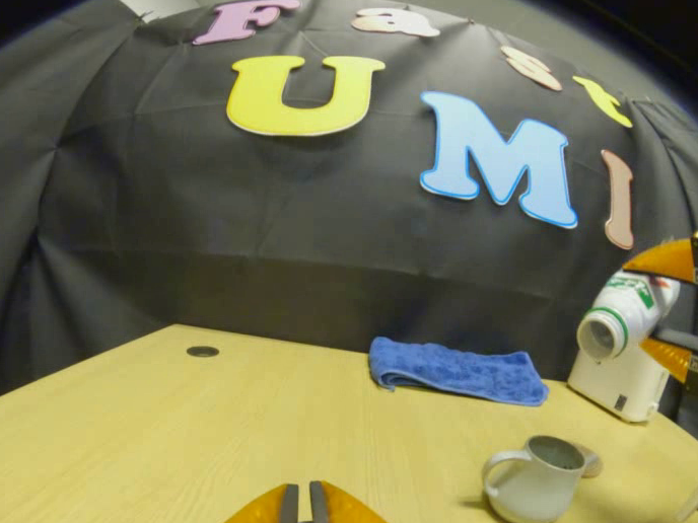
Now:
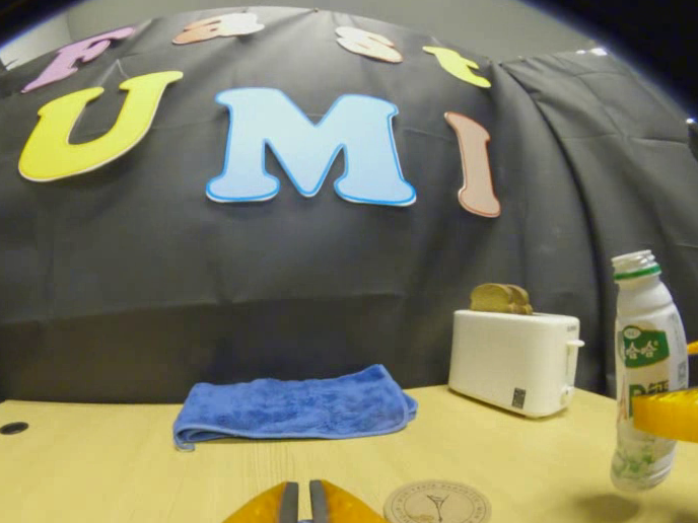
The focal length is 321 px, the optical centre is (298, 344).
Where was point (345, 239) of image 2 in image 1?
[521, 245]
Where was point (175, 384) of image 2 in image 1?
[356, 335]
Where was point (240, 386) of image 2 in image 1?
[417, 346]
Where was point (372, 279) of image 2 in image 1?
[535, 282]
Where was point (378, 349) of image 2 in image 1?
[524, 339]
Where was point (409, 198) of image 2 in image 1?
[572, 222]
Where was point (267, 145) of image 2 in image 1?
[469, 151]
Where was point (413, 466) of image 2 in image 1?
[548, 430]
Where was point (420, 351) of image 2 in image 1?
[553, 349]
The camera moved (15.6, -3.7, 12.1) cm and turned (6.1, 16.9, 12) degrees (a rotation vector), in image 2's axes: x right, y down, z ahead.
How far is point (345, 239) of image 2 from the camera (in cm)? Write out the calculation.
Same point in image 1: (521, 245)
Lens distortion: too large to triangulate
Estimated depth ≈ 53.5 cm
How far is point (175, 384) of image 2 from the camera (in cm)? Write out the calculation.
Same point in image 1: (356, 335)
Lens distortion: too large to triangulate
Estimated depth ≈ 53.8 cm
